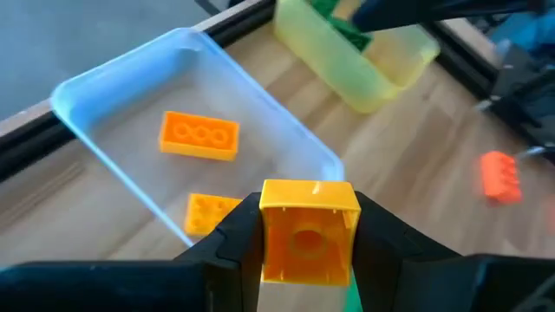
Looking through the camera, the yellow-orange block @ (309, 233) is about 8.7 cm away.
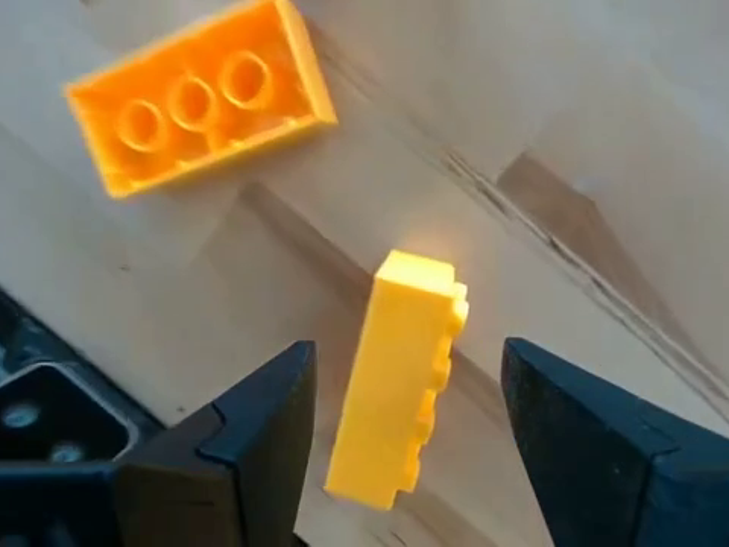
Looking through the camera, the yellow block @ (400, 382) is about 12.2 cm away.
